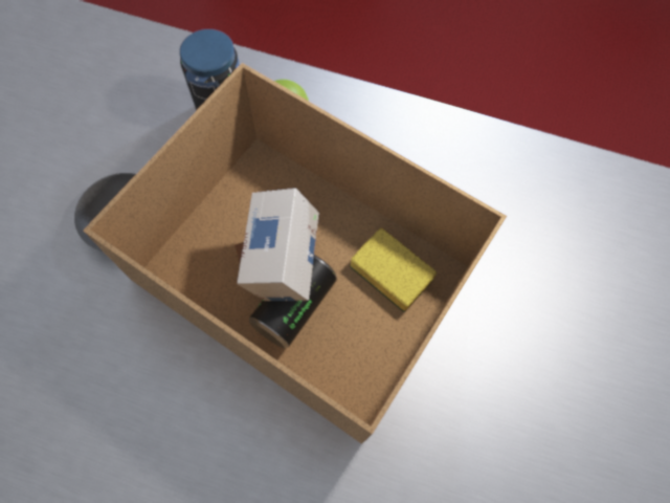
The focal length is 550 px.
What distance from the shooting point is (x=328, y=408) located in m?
0.612

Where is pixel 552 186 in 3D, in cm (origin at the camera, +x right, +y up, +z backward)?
(34.2, 10.3, -87.2)

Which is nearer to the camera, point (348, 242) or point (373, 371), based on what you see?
point (373, 371)

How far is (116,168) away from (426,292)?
0.517 meters

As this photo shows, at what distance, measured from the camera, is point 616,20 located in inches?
79.89

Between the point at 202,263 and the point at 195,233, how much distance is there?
0.167ft

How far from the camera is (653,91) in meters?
1.908

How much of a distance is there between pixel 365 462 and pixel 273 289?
0.835ft

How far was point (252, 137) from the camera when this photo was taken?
34.56 inches

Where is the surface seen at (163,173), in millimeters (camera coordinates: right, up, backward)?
(-221, 101, -713)

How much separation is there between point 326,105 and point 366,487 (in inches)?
23.18

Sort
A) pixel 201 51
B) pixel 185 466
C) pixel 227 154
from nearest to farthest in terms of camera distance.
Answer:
1. pixel 185 466
2. pixel 201 51
3. pixel 227 154

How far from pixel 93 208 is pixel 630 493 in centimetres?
83.6

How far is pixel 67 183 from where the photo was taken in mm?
858

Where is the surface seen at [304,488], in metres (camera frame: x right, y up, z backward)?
(-0.039, -0.299, -0.698)

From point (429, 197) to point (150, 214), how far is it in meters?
0.371

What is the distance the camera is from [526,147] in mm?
899

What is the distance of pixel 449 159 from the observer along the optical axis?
2.911 ft

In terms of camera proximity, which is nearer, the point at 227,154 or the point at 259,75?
the point at 259,75

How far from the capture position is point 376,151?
0.709m

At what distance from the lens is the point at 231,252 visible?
2.677 feet

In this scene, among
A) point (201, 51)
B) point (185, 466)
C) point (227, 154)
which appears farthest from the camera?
point (227, 154)
